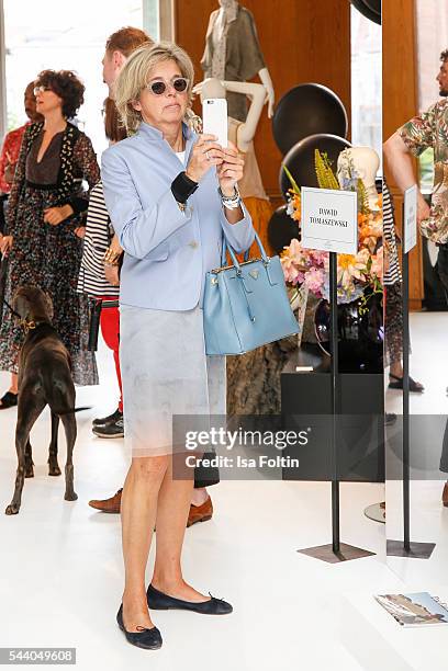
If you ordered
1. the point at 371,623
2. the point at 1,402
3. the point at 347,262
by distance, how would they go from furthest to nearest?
the point at 1,402 → the point at 347,262 → the point at 371,623

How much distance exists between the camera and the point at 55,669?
286cm

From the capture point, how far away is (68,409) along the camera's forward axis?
4.29m

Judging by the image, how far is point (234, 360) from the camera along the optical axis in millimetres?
5113

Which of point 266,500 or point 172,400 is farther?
point 266,500

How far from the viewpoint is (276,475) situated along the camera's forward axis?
4.78 meters

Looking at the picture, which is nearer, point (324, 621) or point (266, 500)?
point (324, 621)

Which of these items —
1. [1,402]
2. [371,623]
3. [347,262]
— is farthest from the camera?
[1,402]

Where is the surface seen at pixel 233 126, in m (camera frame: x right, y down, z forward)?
(0.05, -1.14, 6.21)

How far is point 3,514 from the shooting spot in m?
4.25

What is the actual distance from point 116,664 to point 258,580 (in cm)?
71

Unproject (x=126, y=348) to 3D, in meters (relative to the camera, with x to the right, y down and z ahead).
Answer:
(-0.25, 0.03, 2.98)

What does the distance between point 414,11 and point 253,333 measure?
3.04ft

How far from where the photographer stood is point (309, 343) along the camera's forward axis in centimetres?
536

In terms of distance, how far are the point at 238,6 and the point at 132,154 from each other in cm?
373

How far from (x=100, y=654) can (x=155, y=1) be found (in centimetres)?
694

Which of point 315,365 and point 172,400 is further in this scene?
point 315,365

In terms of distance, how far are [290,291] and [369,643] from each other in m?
2.47

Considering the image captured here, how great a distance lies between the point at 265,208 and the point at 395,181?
316 centimetres

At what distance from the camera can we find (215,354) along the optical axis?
3004 mm

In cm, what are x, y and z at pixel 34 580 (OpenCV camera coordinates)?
(-58, 75, 352)

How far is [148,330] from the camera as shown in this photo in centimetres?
292

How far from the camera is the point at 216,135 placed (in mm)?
2787
